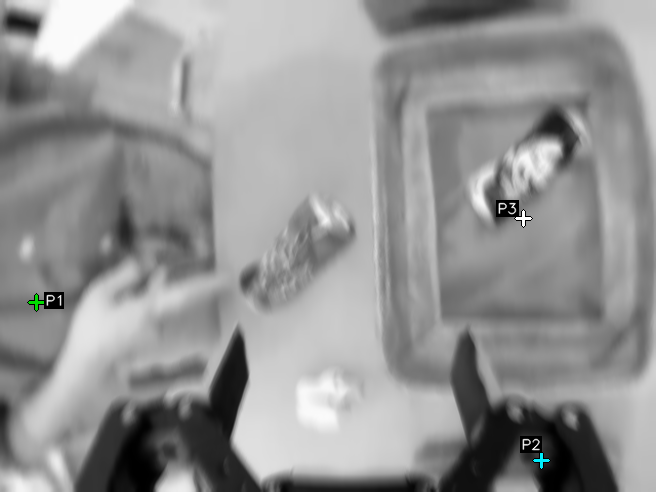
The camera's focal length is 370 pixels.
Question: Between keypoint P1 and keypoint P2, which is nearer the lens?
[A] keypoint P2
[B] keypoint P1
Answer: A

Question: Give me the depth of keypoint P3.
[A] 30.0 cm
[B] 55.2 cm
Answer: A

